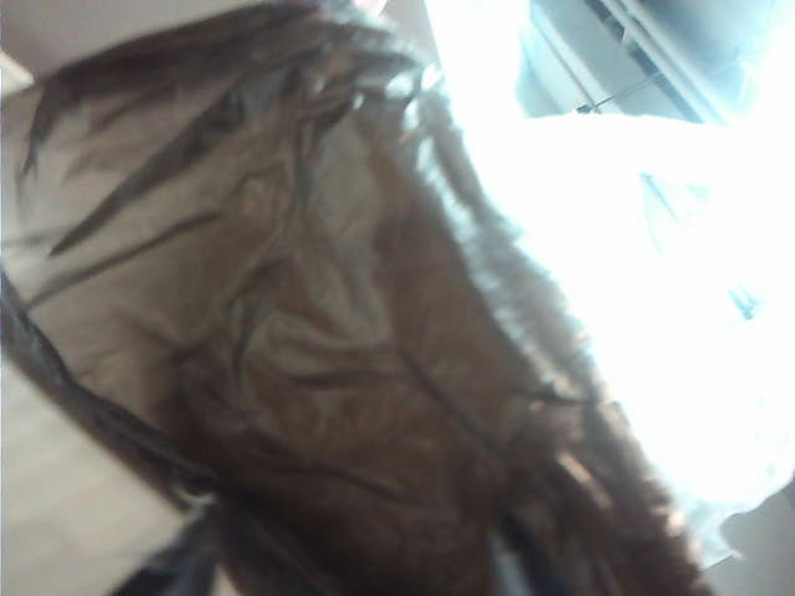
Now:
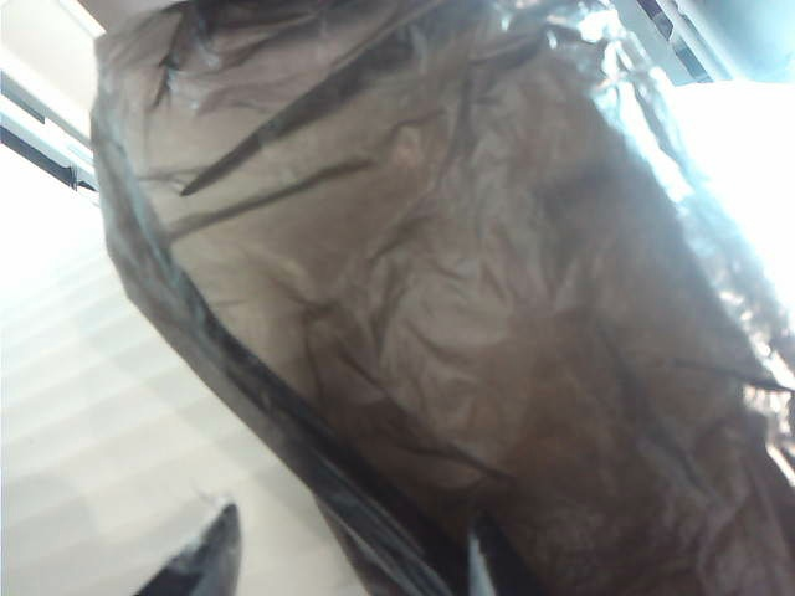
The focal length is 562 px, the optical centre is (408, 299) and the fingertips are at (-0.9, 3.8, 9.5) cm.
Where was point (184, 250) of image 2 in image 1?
[48, 311]
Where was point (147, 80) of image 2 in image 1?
[15, 151]
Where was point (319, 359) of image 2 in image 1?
[189, 397]
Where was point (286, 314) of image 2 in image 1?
[157, 359]
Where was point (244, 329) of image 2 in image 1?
[117, 377]
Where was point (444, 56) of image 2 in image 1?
[274, 115]
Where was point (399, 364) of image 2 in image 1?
[257, 395]
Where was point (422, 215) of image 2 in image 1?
[274, 258]
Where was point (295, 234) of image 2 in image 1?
[156, 285]
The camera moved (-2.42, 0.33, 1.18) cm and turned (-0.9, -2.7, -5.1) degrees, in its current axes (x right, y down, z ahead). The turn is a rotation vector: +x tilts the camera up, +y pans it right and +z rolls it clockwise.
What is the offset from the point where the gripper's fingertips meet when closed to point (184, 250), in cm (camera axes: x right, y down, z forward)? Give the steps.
Match in image 1: (48, 311)
Lens distortion: small
Without the rotation = (48, 311) rotated by (0.9, 2.7, 5.1) degrees = (85, 272)
Parallax in x = 85 - 184 = -99 px
Pixels from centre = 85 - 408 = -323 px
Depth = (focal length * move right - pixels from centre * move ahead) / parallax = (562 * (-2.42) - (-323) * 1.18) / (-99) = (-1360.04 - (-381.14)) / (-99) = -978.9 / (-99) = 9.9 cm
Right of the camera = (x - centre x) * depth / focal length = (184 - 408) * 9.9 / 562 = -3.9 cm
Down from the camera = (y - centre y) * depth / focal length = (250 - 299) * 9.9 / 562 = -0.9 cm
Offset = (right, down, depth) - fingertips = (-3.9, -0.9, 9.9) - (-0.9, 3.8, 9.5) = (-3.0, -4.7, 0.4) cm
Would the fingertips close on that exact spot? no
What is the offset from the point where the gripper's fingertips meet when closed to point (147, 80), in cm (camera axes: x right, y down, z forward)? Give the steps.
Match in image 1: (15, 151)
Lens distortion: small
Without the rotation = (15, 151) rotated by (0.9, 2.7, 5.1) degrees = (66, 114)
Parallax in x = 66 - 147 = -81 px
Pixels from centre = 66 - 408 = -342 px
Depth = (focal length * move right - pixels from centre * move ahead) / parallax = (562 * (-2.42) - (-342) * 1.18) / (-81) = (-1360.04 - (-403.56)) / (-81) = -956.48 / (-81) = 11.8 cm
Right of the camera = (x - centre x) * depth / focal length = (147 - 408) * 11.8 / 562 = -5.5 cm
Down from the camera = (y - centre y) * depth / focal length = (80 - 299) * 11.8 / 562 = -4.6 cm
Offset = (right, down, depth) - fingertips = (-5.5, -4.6, 11.8) - (-0.9, 3.8, 9.5) = (-4.6, -8.4, 2.3) cm
Would the fingertips close on that exact spot? no
